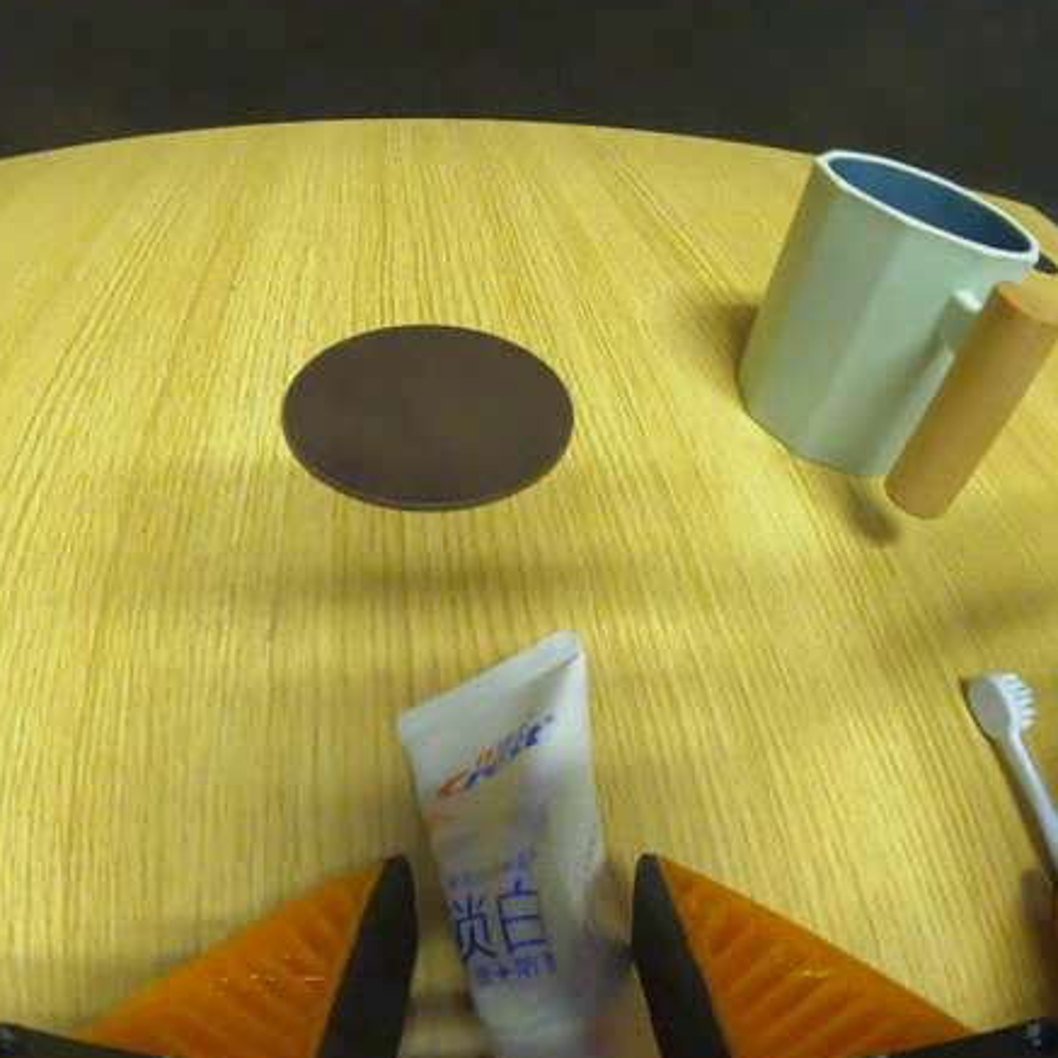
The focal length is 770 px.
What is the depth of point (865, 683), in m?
0.20
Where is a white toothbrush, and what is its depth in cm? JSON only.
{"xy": [996, 693], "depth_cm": 19.1}
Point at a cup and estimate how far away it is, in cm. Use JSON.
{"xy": [899, 257], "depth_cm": 19.1}
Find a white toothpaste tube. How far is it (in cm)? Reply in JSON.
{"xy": [533, 795], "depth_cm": 13.6}
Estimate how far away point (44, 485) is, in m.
0.21
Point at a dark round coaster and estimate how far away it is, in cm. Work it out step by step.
Location: (427, 415)
Edge pixels: (284, 417), (572, 417)
Apparent span = 572 - 284 = 288 px
Physical span ≈ 9.6 cm
Distance from the camera = focal length · physical span / apparent span = 770 · 9.6 / 288 = 25.7 cm
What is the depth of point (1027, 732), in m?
0.20
